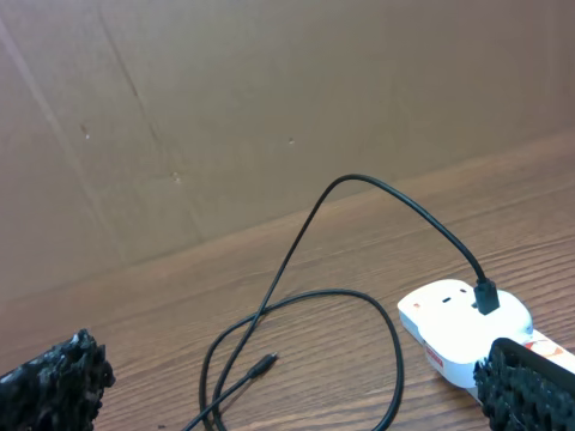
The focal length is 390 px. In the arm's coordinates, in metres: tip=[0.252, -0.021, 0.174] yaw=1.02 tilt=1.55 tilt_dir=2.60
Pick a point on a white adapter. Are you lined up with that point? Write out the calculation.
White adapter: at (455, 333)
Spot straight below the gripper: below the picture
Error right in the picture ≈ 0.065 m
Error up in the picture ≈ 0.131 m
Picture right, in the arm's axes = (cos(yaw), sin(yaw)) = (cos(1.02), sin(1.02)) = (0.523, 0.852)
Picture up, in the arm's axes = (-sin(yaw), cos(yaw)) = (-0.852, 0.523)
Move = error right × picture right + error up × picture up = 0.065 × (0.523, 0.852) + 0.131 × (-0.852, 0.523) = (-0.078, 0.124) m
Target = tip + move = (0.252, -0.021) + (-0.078, 0.124) = (0.174, 0.103) m
Length of the move = √((-0.078)² + 0.124²) = 0.146 m
Lined up (within 0.02 m)? 0.146 ≥ 0.02, so no
